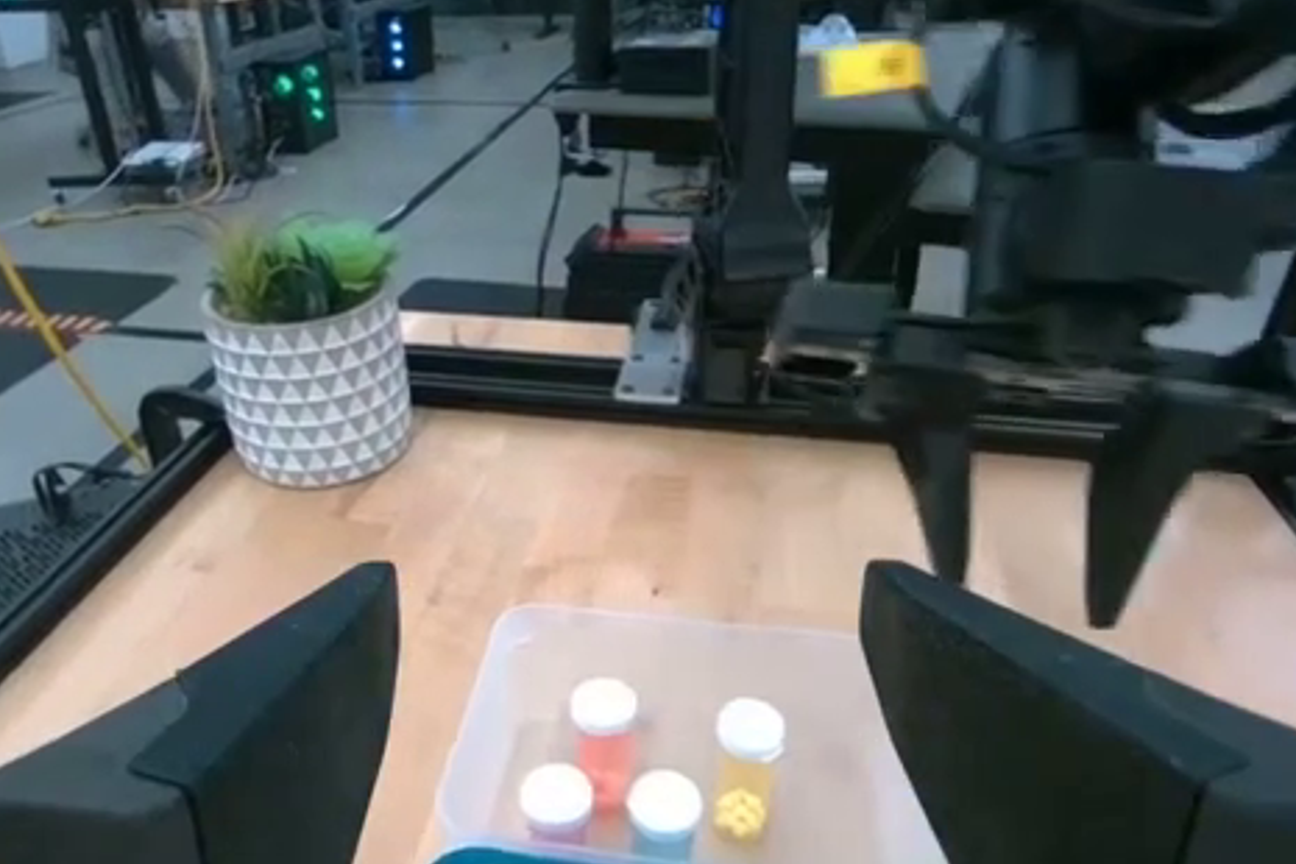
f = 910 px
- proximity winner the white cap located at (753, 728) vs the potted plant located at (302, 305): the white cap
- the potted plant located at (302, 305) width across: 12.6 centimeters
